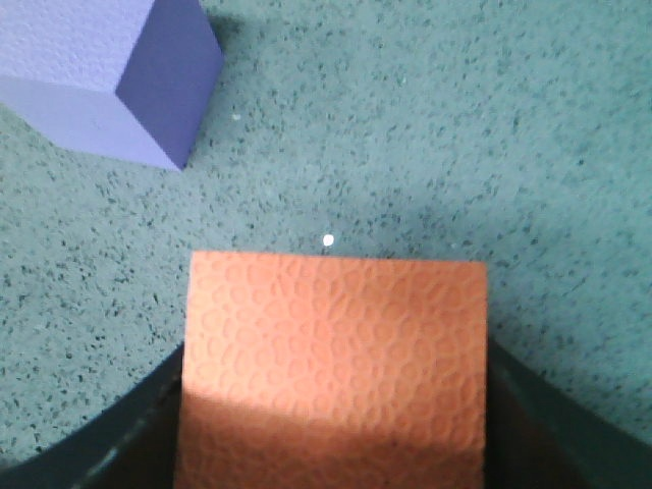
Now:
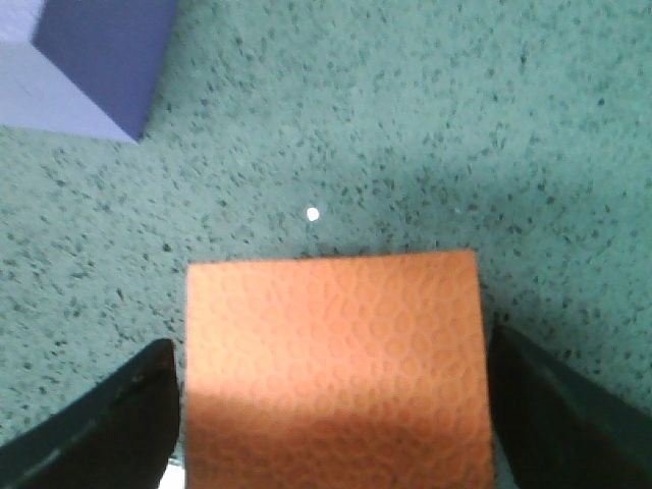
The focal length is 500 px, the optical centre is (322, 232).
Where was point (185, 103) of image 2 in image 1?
[225, 140]
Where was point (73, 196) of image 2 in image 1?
[122, 212]
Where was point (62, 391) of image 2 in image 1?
[98, 380]
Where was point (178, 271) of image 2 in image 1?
hidden
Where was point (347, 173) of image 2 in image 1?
[360, 207]
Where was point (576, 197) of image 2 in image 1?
[556, 240]
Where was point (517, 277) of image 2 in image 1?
[502, 304]
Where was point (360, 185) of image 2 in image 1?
[370, 218]
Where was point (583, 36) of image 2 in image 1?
[568, 106]
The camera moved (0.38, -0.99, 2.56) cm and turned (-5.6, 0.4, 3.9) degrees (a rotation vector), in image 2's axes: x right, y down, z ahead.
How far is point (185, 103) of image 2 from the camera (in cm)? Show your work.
Match in image 1: (225, 140)
Lens distortion: small
With the camera's turn undone = (225, 140) rotated by (5.6, -0.4, -3.9) degrees = (211, 95)
Disparity in x = 211 − 185 = 26 px
Pixels from centre = 211 − 322 = -111 px
Depth = (focal length × move right − pixels from centre × move ahead) / disparity = (500 × 0.38 − (-111) × 2.56) / 26 = (190 − (-284.16)) / 26 = 474.16 / 26 = 18.2 cm
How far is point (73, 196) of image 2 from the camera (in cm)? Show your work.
Match in image 1: (122, 212)
Lens distortion: small
With the camera's turn undone = (122, 212) rotated by (5.6, -0.4, -3.9) degrees = (114, 177)
Disparity in x = 114 − 73 = 41 px
Pixels from centre = 114 − 322 = -208 px
Depth = (focal length × move right − pixels from centre × move ahead) / disparity = (500 × 0.38 − (-208) × 2.56) / 41 = (190 − (-532.48)) / 41 = 722.48 / 41 = 17.6 cm
